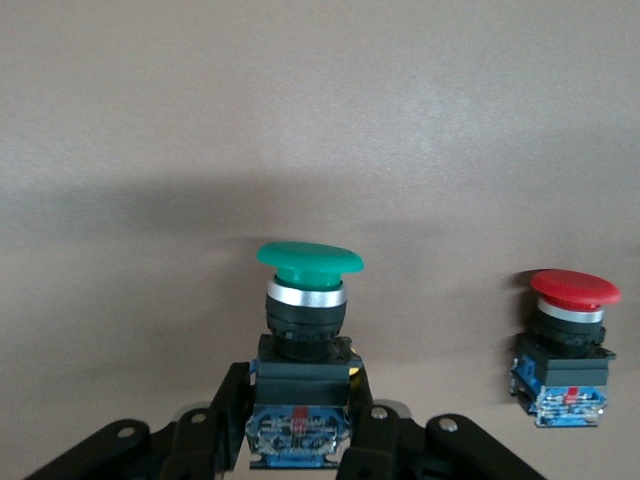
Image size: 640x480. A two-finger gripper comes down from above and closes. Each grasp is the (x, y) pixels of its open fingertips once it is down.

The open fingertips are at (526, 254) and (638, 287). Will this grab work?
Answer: No

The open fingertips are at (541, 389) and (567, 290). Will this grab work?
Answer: No

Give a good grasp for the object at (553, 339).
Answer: [[502, 342], [605, 340]]

